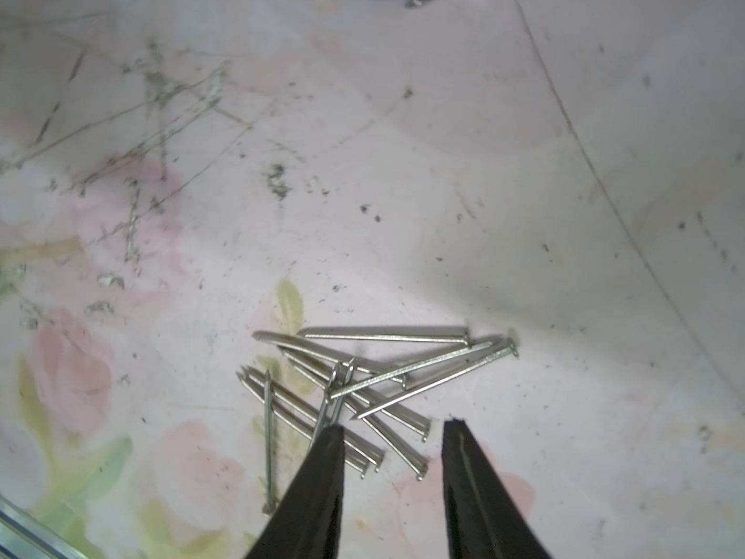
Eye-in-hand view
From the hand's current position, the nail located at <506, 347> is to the right.
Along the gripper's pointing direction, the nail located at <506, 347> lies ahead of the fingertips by 41mm.
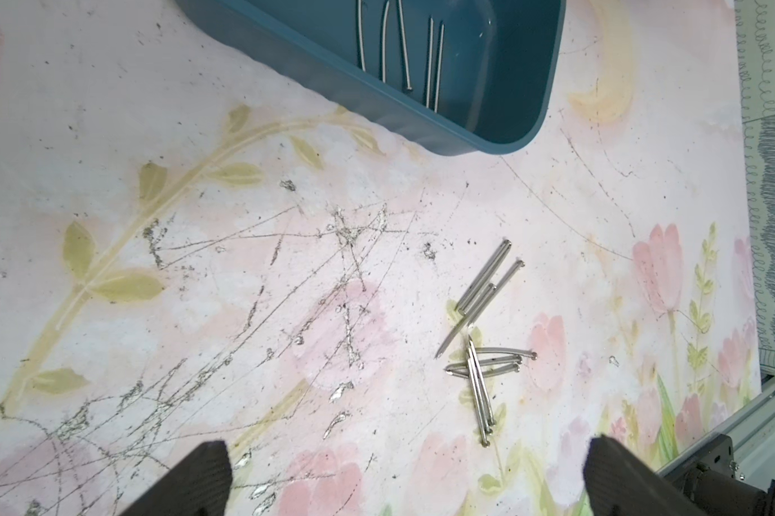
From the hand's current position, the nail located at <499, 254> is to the right.
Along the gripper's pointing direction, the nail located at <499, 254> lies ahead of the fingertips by 220mm.
